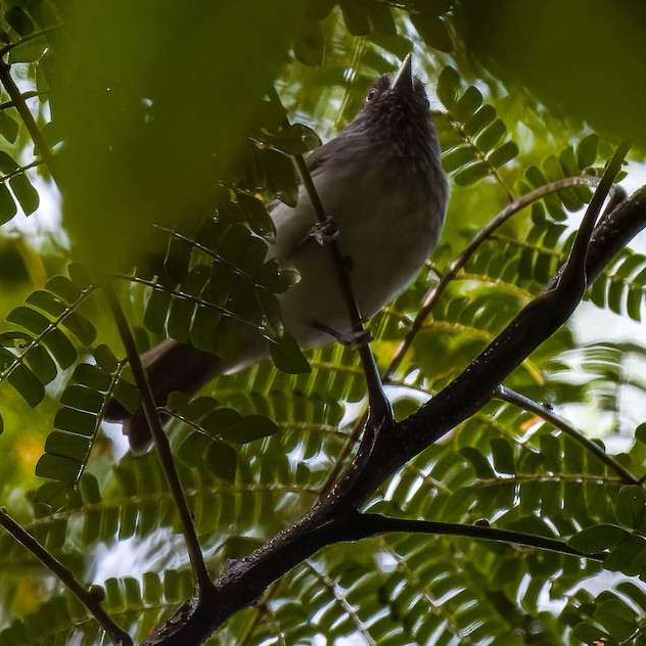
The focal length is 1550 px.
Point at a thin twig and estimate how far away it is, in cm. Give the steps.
Position in the image: (160, 449)
Endpoints: (107, 282), (210, 598)
Span in the image = √((210 - 107)² + (598 - 282)²) = 332 px
Physical span ≈ 8.9 cm
Distance = focal length · physical span / span in the image = 1550 · 8.9 / 332 = 41.6 cm
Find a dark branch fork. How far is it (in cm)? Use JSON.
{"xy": [446, 404], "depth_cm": 44.1}
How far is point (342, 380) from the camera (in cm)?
57.3
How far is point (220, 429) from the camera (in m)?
0.443
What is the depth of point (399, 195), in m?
0.611
